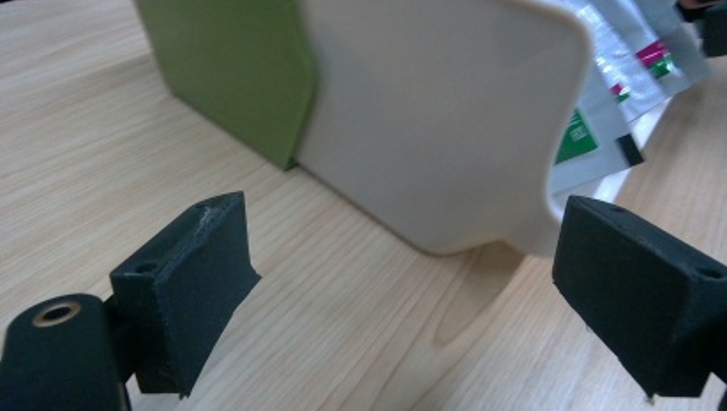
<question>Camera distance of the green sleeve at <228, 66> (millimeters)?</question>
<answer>Close to 181 mm.</answer>
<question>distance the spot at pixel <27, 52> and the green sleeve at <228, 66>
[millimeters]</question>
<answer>It comes to 223 mm.</answer>
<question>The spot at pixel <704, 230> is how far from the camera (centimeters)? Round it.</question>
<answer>Roughly 19 cm from the viewpoint.</answer>
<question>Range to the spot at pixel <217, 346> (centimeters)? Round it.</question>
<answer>Estimated at 14 cm.</answer>
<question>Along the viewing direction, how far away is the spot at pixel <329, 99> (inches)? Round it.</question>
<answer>It's 6 in away.</answer>
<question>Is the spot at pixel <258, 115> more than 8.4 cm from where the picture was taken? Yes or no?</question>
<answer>yes</answer>
